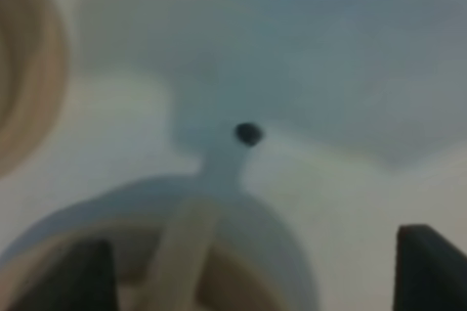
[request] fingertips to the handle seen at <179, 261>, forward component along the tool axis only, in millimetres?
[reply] 39
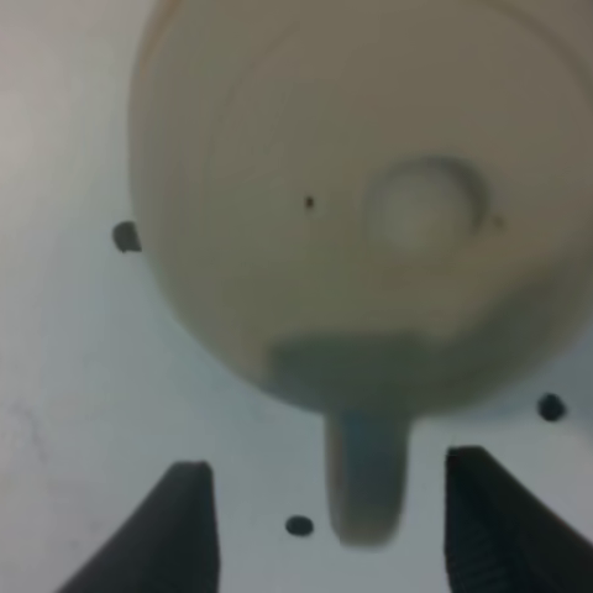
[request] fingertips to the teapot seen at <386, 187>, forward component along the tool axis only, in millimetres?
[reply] 64
